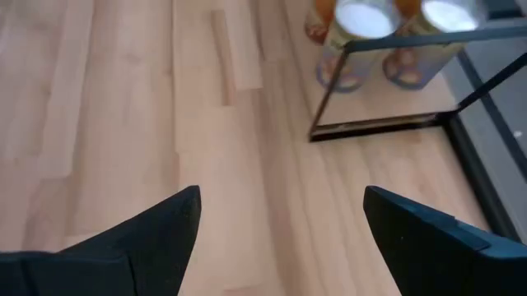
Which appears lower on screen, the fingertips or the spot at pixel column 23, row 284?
The spot at pixel column 23, row 284
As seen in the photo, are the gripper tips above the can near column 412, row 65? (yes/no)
No
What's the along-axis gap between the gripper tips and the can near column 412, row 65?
248 millimetres
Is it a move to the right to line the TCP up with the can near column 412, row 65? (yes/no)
Yes
